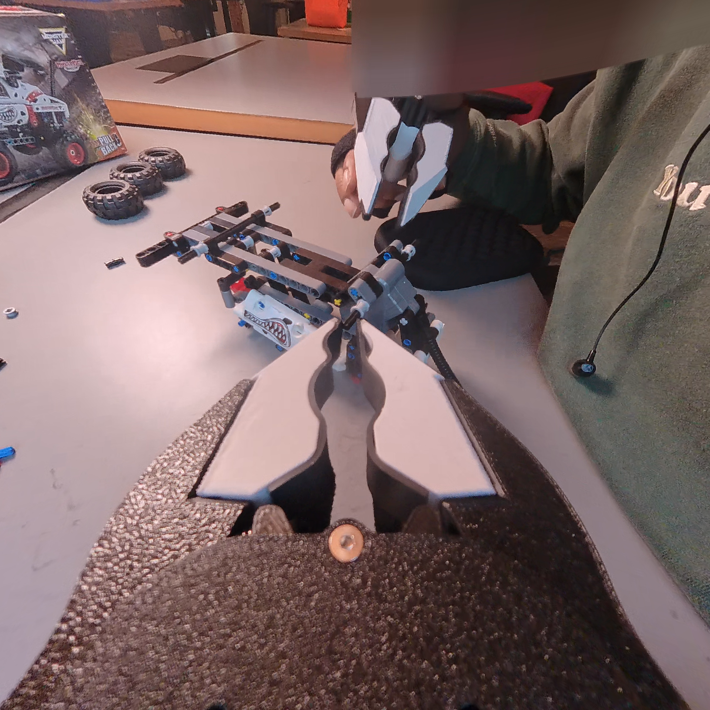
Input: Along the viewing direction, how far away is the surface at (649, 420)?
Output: 0.180 m
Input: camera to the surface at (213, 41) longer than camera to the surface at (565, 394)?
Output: yep
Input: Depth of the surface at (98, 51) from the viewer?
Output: 2.331 m
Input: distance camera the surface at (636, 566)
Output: 0.161 m
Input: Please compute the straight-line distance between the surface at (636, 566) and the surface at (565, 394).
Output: 0.105 m
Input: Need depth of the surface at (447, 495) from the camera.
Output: 0.064 m
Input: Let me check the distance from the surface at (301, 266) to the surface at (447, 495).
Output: 0.156 m
